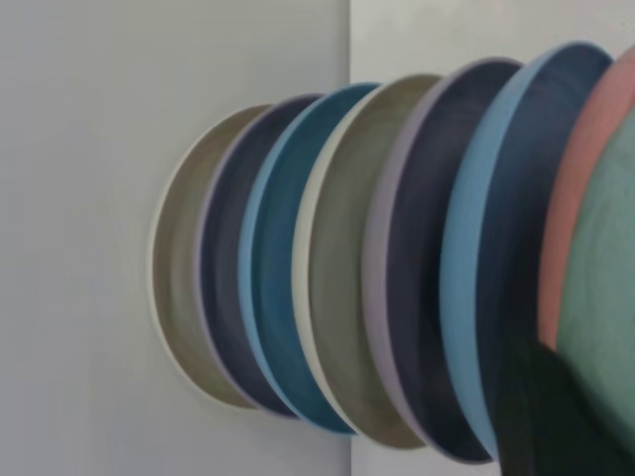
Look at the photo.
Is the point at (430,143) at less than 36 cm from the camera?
Yes.
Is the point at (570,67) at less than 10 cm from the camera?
No.
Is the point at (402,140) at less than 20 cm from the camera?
No.
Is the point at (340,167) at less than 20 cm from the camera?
No.
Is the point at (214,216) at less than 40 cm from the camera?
Yes.
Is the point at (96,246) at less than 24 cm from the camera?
No.
